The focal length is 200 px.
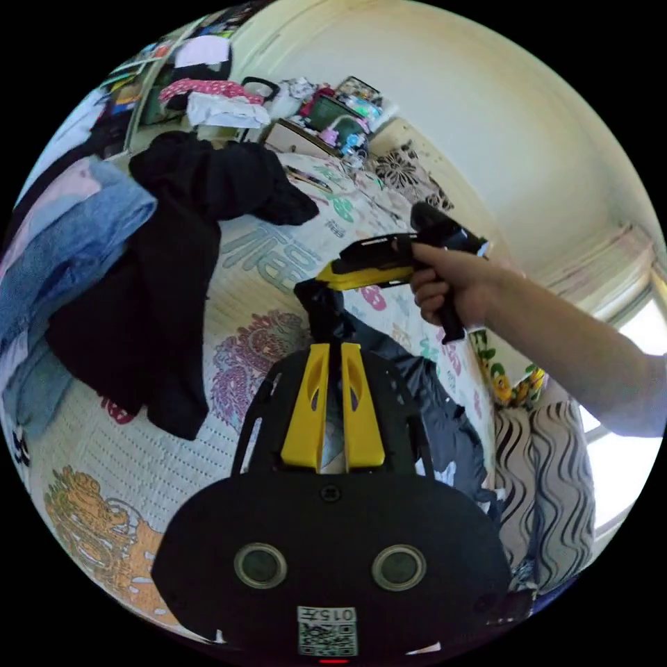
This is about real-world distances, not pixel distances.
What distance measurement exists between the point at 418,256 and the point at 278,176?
334mm

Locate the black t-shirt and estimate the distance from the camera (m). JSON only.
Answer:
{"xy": [443, 418], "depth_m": 0.460}

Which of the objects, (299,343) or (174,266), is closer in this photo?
(174,266)

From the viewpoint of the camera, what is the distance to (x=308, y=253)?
1.302ft

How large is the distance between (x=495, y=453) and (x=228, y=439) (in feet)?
4.340

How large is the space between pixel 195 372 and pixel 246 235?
28.1cm

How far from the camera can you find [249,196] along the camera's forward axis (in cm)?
25.6

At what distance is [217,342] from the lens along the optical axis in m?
0.222

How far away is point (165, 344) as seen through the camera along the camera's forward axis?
135 mm

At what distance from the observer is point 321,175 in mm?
701

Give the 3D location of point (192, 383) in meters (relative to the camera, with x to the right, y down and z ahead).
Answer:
(-0.138, 0.041, 0.155)

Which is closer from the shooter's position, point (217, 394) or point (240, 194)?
point (217, 394)

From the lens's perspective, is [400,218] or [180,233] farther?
[400,218]

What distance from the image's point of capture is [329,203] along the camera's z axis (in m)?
0.585

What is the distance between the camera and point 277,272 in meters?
0.325

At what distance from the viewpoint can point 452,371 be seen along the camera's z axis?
628 millimetres

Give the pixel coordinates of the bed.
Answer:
(112,458)

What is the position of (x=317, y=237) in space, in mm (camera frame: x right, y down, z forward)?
(-47, -258, 445)

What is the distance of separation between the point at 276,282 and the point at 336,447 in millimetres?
278
